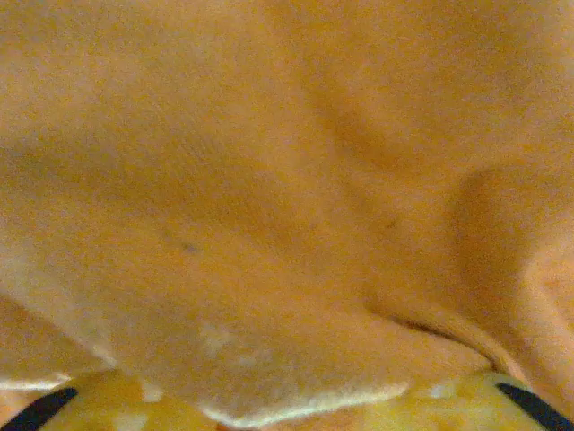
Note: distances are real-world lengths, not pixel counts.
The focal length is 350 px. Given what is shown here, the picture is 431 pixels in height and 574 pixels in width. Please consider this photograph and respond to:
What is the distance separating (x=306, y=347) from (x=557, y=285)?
66 millimetres

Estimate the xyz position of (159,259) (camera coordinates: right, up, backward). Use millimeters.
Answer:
(-24, -8, -68)

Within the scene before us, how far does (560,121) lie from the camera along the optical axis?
7.8 centimetres

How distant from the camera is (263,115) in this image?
2.86 inches

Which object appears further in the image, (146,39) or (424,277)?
(424,277)

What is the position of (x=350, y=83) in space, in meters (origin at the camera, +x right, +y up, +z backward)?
(0.015, 0.029, -0.078)

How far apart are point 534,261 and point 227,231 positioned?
7.0 cm

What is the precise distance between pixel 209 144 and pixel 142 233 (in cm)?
2.2

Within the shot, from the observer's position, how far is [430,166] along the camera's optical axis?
8.2 cm

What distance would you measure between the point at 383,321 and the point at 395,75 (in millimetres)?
54

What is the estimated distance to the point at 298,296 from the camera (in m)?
0.074

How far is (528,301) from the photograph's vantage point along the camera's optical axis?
8.2 cm

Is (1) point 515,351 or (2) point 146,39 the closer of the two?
(2) point 146,39

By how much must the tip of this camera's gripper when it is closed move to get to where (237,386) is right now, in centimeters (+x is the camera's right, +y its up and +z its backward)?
(-0.9, 0.3, 2.7)

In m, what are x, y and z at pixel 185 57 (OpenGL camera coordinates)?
(-0.018, 0.030, -0.065)

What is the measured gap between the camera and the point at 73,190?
0.066 m

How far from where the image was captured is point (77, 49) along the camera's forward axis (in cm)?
6.2

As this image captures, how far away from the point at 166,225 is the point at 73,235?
17 millimetres

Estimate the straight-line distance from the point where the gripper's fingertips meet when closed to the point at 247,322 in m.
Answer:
0.030

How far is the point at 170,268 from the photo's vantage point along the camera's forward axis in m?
0.068

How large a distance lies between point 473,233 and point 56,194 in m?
0.090

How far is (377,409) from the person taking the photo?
0.224 feet

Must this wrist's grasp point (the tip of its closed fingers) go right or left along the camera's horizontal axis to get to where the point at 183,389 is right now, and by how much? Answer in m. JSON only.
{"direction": "left", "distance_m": 0.019}
